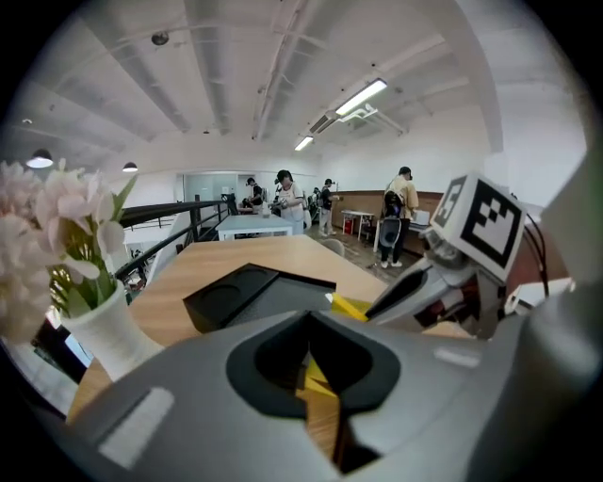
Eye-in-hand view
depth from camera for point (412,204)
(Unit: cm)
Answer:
About 184.8 centimeters.
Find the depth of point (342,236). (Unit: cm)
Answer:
About 408.0 centimeters.
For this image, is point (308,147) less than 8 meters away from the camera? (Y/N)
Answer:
Y.
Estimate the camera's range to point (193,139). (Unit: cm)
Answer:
About 372.5 centimeters.
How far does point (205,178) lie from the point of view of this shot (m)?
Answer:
About 5.130 meters.
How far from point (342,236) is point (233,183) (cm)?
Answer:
About 513.6 centimeters.
